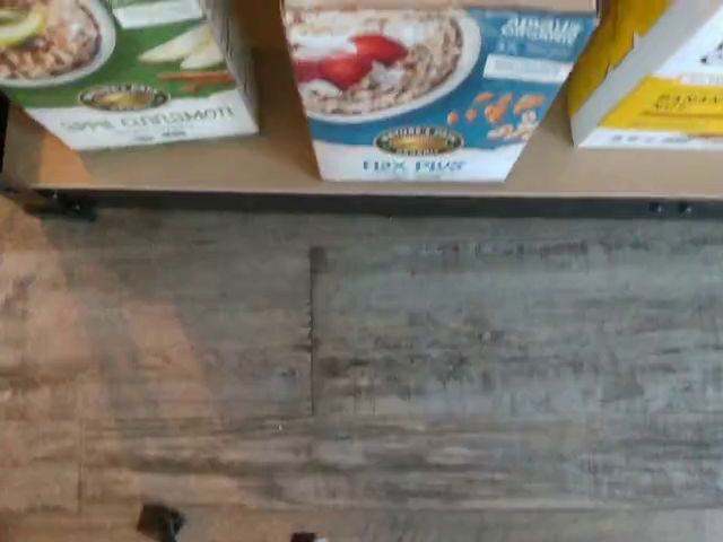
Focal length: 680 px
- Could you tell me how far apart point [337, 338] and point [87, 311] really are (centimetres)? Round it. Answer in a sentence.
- They're about 20 cm apart.
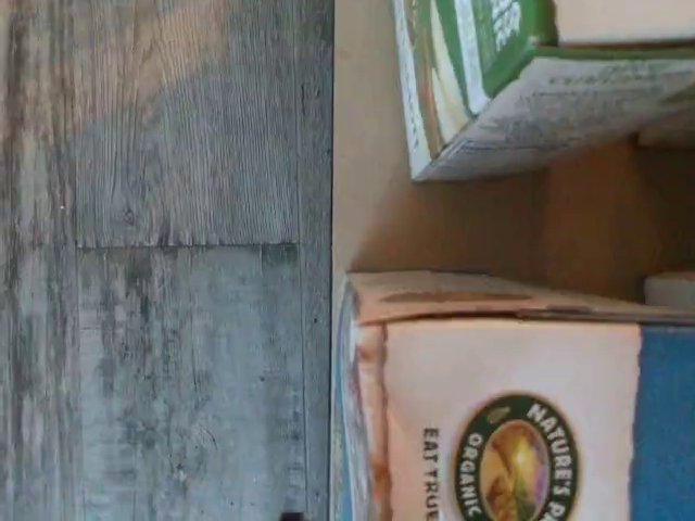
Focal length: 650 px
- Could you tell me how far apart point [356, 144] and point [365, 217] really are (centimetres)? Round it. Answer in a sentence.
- They're about 3 cm apart.
